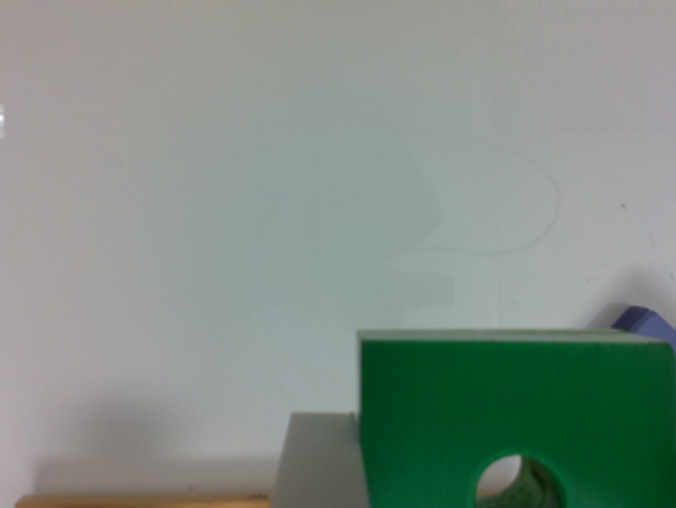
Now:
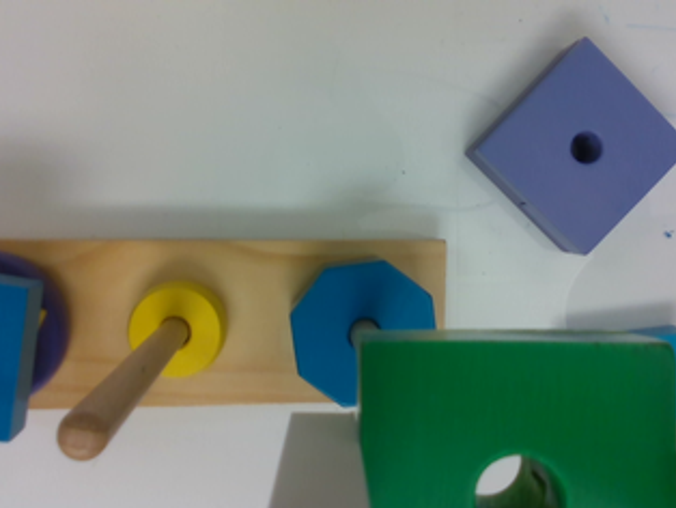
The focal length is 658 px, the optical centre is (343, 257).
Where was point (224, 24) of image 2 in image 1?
[314, 291]
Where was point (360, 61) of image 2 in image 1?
[438, 319]
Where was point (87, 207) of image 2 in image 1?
[186, 459]
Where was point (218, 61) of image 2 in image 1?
[307, 323]
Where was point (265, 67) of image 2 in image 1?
[350, 327]
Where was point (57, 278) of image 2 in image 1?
out of view
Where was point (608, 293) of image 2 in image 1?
out of view
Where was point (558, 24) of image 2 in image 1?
[625, 283]
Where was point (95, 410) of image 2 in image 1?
out of view
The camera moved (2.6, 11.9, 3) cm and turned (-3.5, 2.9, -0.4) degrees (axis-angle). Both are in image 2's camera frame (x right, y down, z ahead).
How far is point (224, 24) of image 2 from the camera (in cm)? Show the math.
In image 1: (314, 291)
Lens distortion: small
Corrected for the turn = (314, 291) rotated by (3.5, -2.9, 0.4) degrees = (280, 250)
Disparity in y = 250 - 24 = 226 px
Pixels from centre = 250 - 257 = -7 px
Depth = (focal length · move down - pixels from centre · move ahead) / disparity = (658 · 11.9 - (-7) · 3) / 226 = (7830.2 - (-21)) / 226 = 7851.2 / 226 = 34.7 cm
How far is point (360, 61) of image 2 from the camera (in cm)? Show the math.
In image 1: (438, 319)
Lens distortion: small
Corrected for the turn = (438, 319) rotated by (3.5, -2.9, 0.4) degrees = (404, 279)
Disparity in y = 279 - 61 = 218 px
Pixels from centre = 279 - 257 = 22 px
Depth = (focal length · move down - pixels from centre · move ahead) / disparity = (658 · 11.9 - 22 · 3) / 218 = (7830.2 - 66) / 218 = 7764.2 / 218 = 35.6 cm
